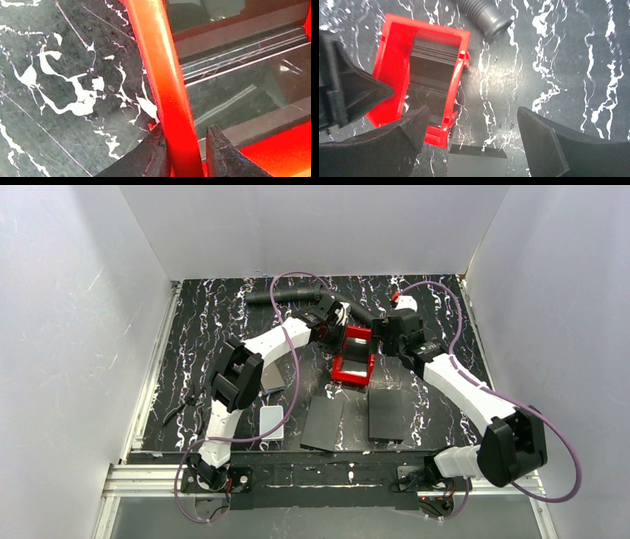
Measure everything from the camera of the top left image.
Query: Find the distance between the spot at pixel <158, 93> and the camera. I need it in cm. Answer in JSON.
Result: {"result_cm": 11.1}
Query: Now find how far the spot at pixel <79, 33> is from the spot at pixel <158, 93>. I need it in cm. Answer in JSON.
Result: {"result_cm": 7.9}
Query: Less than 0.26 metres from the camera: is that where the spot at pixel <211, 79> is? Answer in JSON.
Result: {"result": true}
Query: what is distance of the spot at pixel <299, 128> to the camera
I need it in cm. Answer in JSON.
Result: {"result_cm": 19.9}
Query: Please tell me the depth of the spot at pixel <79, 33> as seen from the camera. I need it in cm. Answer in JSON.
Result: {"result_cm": 17.3}
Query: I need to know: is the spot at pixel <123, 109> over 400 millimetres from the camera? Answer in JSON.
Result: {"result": false}
